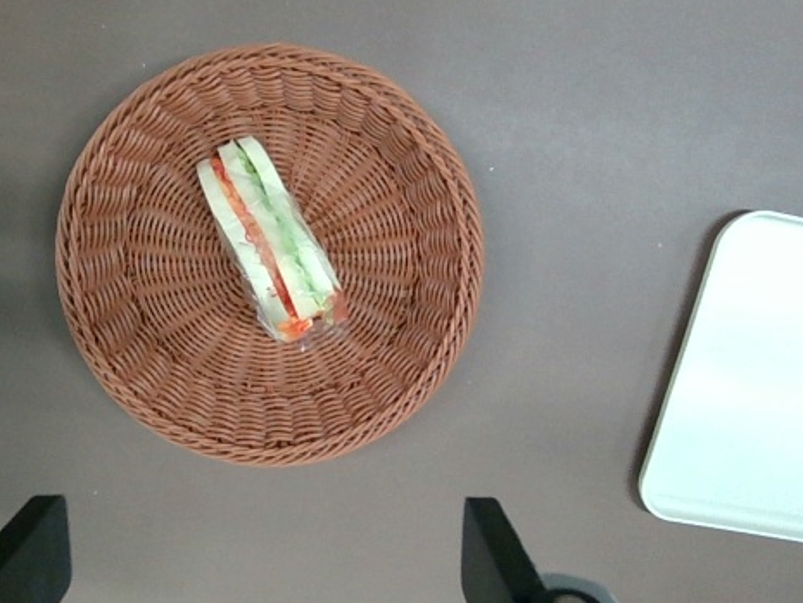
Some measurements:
(1) If you stood where the camera is, facing the same way, which way, right or left, would you turn your head to look straight at the basket at column 126, row 303?
Solution: left
(2) Once the photo is flipped left to right, which side of the frame holds the sandwich, left or right?
Solution: right
